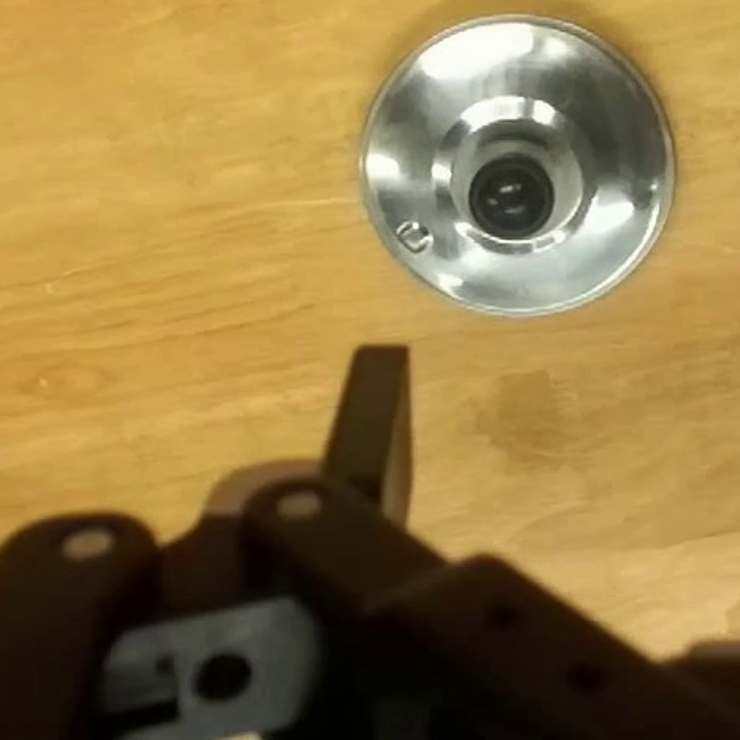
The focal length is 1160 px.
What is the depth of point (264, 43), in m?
0.35
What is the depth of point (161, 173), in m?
0.37
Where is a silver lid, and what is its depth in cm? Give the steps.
Location: (513, 135)
Opposite edges: (391, 75), (646, 254)
Size in the image = √((646 - 391)² + (254 - 75)²) = 312 px
True size ≈ 9.5 cm
Depth = focal length × true size / size in the image = 1160 × 9.5 / 312 = 35.3 cm
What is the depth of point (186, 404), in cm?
40.4
